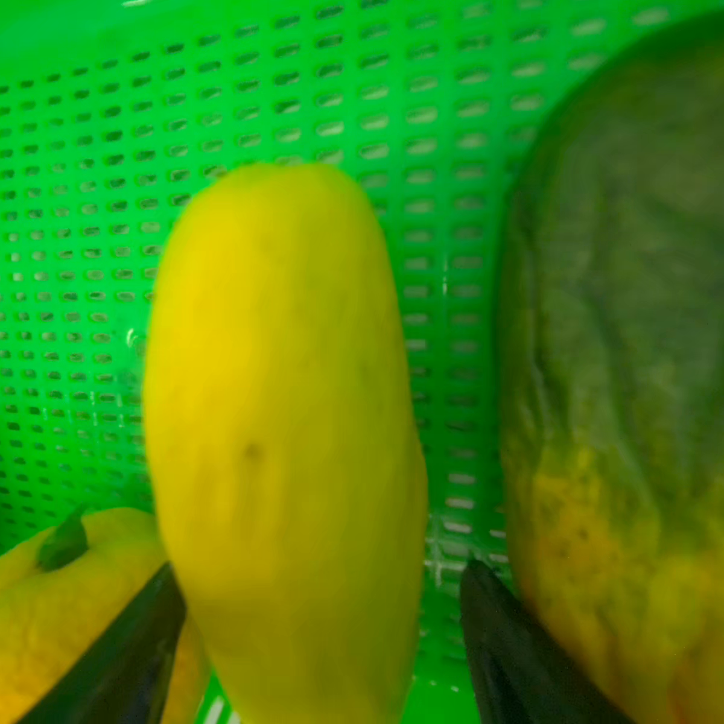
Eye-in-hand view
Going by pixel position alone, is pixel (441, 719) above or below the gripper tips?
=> Below
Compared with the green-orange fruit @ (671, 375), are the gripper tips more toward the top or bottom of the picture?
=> Bottom
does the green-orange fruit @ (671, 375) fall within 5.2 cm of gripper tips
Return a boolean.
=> False
